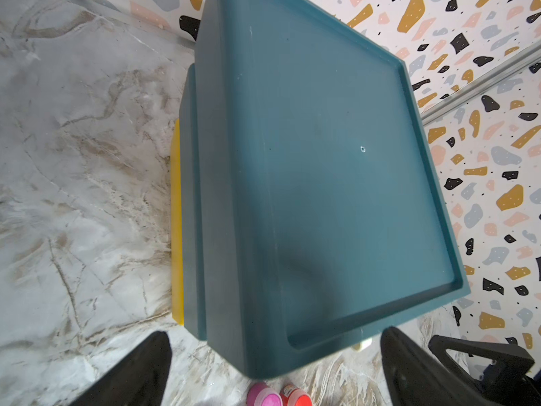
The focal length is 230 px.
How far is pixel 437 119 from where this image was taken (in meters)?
0.67

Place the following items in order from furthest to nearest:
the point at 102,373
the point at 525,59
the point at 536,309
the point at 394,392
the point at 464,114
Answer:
the point at 464,114 → the point at 525,59 → the point at 536,309 → the point at 102,373 → the point at 394,392

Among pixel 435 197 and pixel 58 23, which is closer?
pixel 435 197

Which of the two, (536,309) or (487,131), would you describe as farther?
(487,131)

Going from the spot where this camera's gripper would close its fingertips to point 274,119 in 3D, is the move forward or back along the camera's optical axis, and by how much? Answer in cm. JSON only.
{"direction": "forward", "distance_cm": 3.0}

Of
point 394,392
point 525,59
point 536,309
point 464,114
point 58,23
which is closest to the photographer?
point 394,392

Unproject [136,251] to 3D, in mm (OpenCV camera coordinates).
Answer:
(-153, 52, 261)

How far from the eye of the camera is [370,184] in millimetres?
149

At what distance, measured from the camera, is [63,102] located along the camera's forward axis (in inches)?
10.56

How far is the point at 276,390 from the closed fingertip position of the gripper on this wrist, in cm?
26.7

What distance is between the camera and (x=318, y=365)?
0.33 metres

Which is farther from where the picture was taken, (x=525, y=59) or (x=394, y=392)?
(x=525, y=59)

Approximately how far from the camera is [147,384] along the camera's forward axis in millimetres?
77

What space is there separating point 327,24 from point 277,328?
7.65 inches

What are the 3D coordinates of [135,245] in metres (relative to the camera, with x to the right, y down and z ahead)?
(-0.154, 0.046, 0.263)

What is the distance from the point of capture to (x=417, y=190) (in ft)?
0.58

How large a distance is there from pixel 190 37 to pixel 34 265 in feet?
1.19

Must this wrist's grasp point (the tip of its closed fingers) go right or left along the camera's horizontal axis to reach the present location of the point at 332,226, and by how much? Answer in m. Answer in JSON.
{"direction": "right", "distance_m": 0.031}

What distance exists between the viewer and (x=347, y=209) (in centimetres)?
13.1

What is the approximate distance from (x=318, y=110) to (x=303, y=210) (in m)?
0.07

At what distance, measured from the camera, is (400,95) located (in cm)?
20.5

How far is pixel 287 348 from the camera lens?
0.08 m

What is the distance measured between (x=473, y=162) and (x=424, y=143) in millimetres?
580

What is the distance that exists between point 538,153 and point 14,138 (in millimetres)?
909

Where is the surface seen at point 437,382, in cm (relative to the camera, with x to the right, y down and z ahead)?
(4.7, 4.7, 6.1)

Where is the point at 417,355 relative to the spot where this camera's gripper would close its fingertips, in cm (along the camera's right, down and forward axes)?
(4.6, -0.7, -2.2)
